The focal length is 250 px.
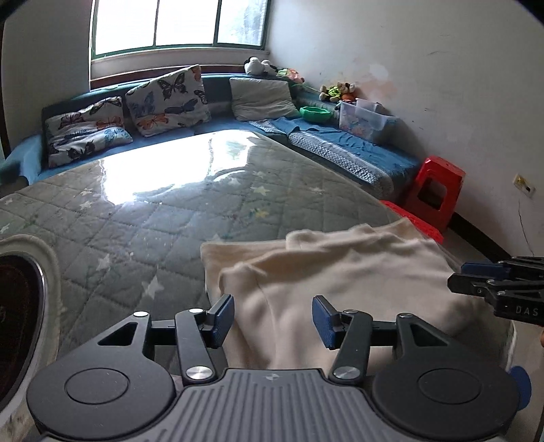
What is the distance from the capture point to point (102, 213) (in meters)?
0.287

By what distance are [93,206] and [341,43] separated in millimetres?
2467

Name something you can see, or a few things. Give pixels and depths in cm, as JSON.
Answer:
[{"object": "shiny tabletop", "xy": [142, 217], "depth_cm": 28.9}, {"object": "cream garment", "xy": [340, 278], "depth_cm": 24.6}]

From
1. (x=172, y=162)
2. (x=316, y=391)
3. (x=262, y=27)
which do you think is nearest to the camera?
(x=316, y=391)

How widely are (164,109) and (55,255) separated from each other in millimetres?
1727

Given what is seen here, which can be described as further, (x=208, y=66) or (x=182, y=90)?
(x=208, y=66)

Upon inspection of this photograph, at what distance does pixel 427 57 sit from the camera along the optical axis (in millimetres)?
1227

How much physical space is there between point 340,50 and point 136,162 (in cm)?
231.3

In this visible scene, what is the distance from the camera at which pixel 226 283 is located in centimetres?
22.3

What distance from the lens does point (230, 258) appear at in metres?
0.254

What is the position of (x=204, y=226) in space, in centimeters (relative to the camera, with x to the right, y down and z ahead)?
(-7.8, -1.7, 28.9)

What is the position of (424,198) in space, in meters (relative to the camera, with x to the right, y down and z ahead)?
(1.056, -0.293, 1.489)

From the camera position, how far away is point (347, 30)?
161.9cm

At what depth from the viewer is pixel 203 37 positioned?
6.699ft

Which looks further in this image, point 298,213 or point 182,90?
point 182,90

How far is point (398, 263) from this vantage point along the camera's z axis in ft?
0.889

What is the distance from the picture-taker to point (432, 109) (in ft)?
4.631

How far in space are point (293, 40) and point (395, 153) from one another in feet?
5.792
